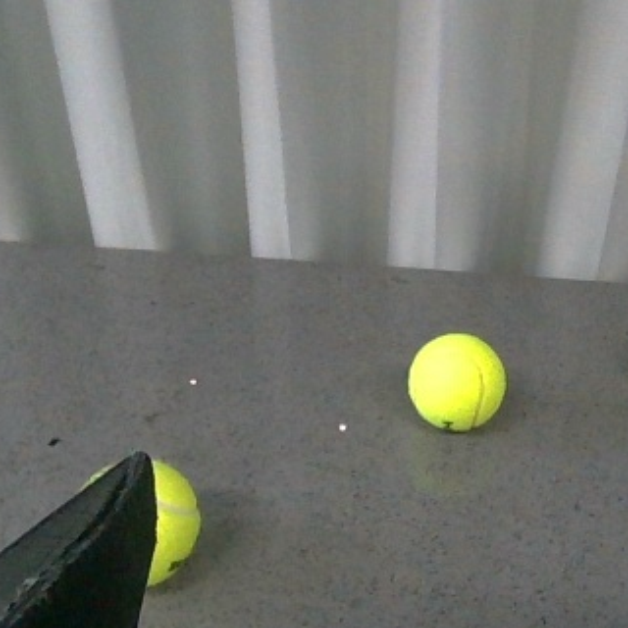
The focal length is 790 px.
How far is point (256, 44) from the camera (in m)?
0.648
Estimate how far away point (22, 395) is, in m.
0.559
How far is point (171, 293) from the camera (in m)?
0.697
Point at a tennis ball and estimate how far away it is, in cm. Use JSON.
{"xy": [458, 379], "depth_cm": 52.1}
